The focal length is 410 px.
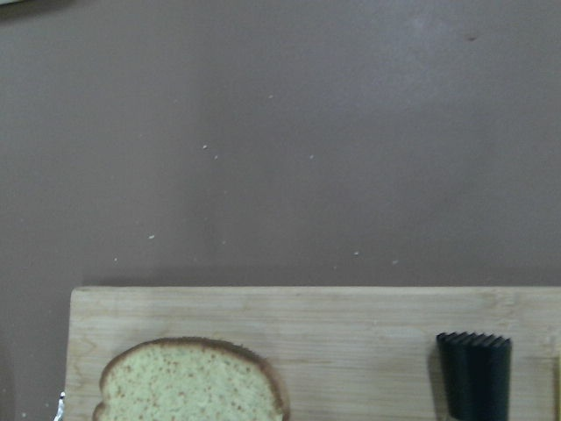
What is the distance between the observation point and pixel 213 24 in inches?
11.42

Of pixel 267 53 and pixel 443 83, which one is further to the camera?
pixel 267 53

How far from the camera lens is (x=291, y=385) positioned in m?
0.222

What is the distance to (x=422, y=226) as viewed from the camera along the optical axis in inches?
9.44

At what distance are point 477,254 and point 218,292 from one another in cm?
15.0

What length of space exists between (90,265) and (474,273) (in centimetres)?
24.4

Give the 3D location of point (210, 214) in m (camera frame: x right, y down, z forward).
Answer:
(-0.047, 0.003, 0.267)

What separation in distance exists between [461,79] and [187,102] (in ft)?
0.592

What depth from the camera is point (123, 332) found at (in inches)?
9.62

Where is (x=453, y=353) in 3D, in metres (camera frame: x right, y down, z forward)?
(0.082, 0.069, 0.193)

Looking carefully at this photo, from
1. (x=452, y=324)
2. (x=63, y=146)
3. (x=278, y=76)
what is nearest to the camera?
(x=452, y=324)

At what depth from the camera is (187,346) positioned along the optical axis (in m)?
0.219

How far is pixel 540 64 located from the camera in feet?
0.795

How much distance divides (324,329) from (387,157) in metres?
0.110

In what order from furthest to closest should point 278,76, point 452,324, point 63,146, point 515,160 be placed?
point 63,146 → point 278,76 → point 515,160 → point 452,324

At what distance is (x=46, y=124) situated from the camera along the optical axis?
30.3cm

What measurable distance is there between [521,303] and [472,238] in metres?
0.043

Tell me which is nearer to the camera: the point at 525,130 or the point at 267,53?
the point at 525,130

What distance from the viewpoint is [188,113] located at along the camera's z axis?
11.11 inches

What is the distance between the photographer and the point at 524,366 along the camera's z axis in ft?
0.667

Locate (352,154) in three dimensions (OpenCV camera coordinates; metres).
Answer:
(0.045, -0.034, 0.255)

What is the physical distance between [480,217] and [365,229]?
66 millimetres
